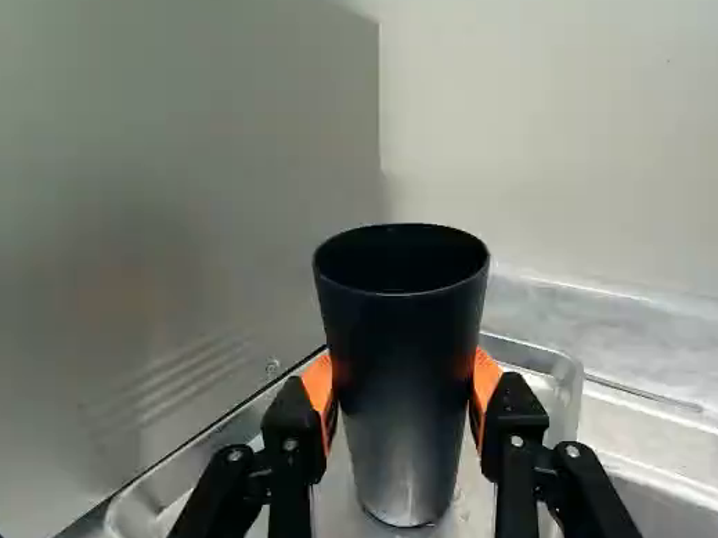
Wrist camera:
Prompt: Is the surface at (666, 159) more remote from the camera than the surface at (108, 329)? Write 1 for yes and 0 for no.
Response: 1

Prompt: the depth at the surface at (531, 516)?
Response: Roughly 8.6 centimeters.

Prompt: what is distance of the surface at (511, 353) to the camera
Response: Depth: 33.2 centimeters.

